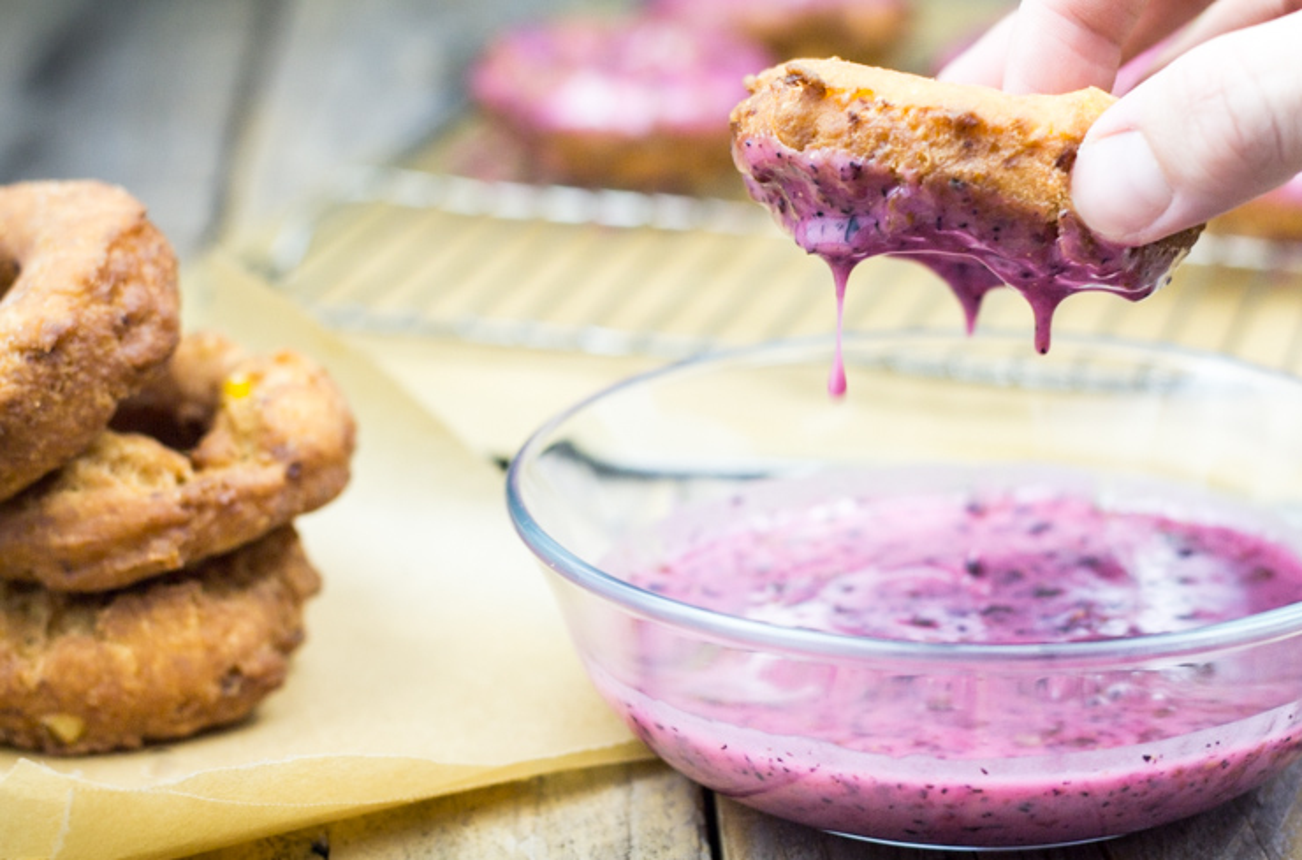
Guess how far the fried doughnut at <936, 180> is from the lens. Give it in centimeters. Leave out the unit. 34.4
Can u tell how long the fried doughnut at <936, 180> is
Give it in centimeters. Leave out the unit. 7.2
